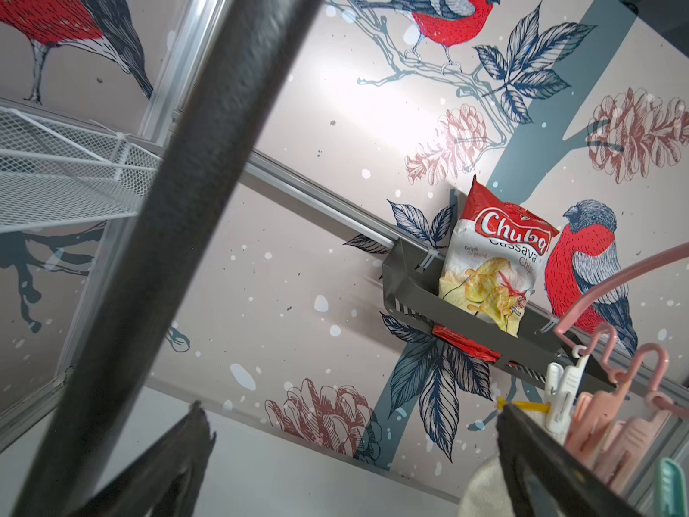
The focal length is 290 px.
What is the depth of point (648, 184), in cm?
58.3
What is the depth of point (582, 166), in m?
0.568
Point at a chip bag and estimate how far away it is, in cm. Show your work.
Position in the image: (500, 241)
Opposite edges: (451, 238), (538, 274)
Span in the image = sqrt((538 - 451)^2 + (274 - 238)^2) = 94 px
Actual span: about 14.4 cm
Distance = focal length * actual span / span in the image = 290 * 14.4 / 94 = 44.4 cm
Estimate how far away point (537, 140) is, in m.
0.552
